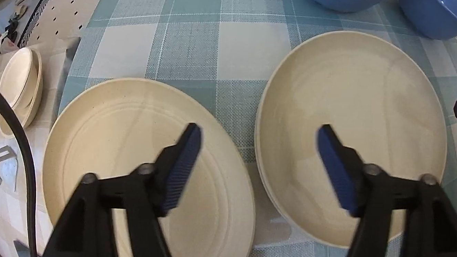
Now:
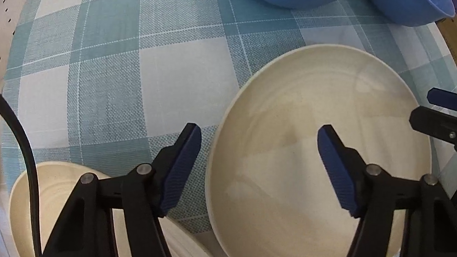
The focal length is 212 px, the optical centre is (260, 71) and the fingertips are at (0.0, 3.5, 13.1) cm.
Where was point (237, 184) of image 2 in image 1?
[281, 134]
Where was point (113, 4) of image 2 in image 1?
out of view
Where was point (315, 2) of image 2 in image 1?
[356, 6]
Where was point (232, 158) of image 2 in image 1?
[277, 111]
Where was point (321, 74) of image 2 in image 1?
[356, 58]
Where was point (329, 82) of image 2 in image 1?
[363, 66]
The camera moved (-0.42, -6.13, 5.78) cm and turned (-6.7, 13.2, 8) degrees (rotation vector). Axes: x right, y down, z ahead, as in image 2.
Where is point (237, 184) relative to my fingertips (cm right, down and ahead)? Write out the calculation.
Match in image 1: (281, 134)
Lens distortion: too large to triangulate
Estimated depth ~ 14.6 cm
Right of the camera ~ -1.7 cm
Down from the camera ~ 8.7 cm
Offset = (right, down, depth) - fingertips = (-1.7, 8.7, 14.6) - (0.0, 3.5, 13.1) = (-1.7, 5.2, 1.5) cm
Between the fingers? no
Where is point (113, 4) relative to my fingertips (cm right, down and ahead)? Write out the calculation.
Match in image 1: out of view, so can't triangulate
Estimated depth ~ 19.3 cm
Right of the camera ~ -17.1 cm
Down from the camera ~ -7.8 cm
Offset = (right, down, depth) - fingertips = (-17.1, -7.8, 19.3) - (0.0, 3.5, 13.1) = (-17.1, -11.3, 6.2) cm
Between the fingers? no
